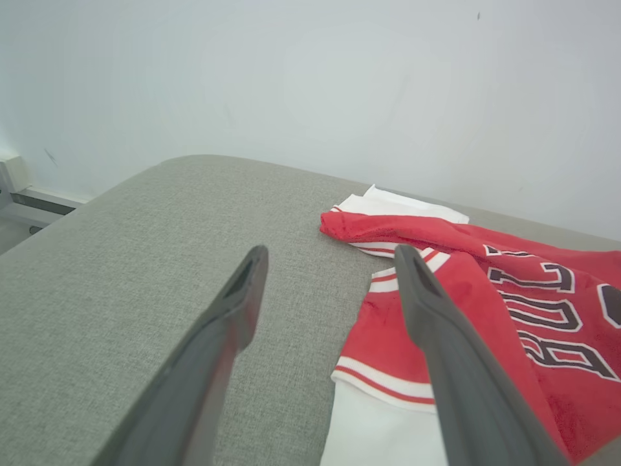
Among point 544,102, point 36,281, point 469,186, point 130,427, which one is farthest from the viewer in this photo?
point 469,186

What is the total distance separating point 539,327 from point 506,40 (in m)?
0.482

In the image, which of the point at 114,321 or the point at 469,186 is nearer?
the point at 114,321

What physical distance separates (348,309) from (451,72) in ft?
1.566

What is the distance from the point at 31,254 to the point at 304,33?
504 mm

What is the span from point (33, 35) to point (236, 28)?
1.455ft

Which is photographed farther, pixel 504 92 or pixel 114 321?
pixel 504 92

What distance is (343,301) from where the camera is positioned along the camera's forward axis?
25.1 cm

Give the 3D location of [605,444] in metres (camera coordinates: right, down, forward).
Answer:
(0.189, 0.136, 0.176)

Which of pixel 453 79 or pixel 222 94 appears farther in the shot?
pixel 222 94

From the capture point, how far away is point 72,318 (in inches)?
8.89

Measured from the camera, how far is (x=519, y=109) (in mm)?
521

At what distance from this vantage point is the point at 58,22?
622 millimetres

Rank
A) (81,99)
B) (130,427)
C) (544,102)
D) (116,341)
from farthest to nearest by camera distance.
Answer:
(81,99), (544,102), (116,341), (130,427)

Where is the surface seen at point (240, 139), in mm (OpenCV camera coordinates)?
(-141, -191, 655)

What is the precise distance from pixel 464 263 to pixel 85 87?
31.68 inches

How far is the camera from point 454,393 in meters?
0.065

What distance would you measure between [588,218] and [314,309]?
2.107ft

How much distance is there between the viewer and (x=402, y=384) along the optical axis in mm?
192

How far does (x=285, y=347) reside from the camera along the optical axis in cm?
21.6

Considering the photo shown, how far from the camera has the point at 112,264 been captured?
0.890 feet

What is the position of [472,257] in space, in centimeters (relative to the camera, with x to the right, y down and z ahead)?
(12.9, 1.9, 24.3)

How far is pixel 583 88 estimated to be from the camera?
19.11 inches
